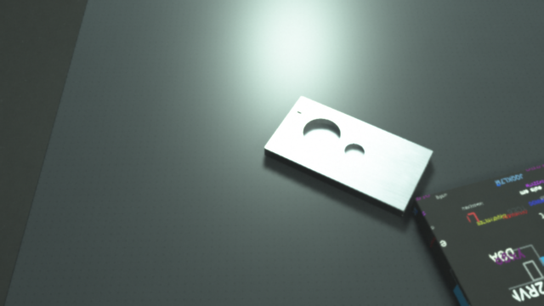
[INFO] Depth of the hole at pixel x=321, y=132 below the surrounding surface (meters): 0.011 metres
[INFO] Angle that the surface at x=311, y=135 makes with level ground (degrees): 0°
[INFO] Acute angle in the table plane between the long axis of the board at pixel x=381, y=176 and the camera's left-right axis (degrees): 29°
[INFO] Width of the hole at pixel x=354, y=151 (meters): 0.027 metres
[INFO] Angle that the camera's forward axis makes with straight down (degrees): 37°
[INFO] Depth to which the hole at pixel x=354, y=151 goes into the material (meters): 0.006 metres
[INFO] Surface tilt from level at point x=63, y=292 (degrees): 0°
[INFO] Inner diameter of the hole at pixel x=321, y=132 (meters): 0.051 metres
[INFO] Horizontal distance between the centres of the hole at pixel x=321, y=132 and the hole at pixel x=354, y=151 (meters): 0.050 metres
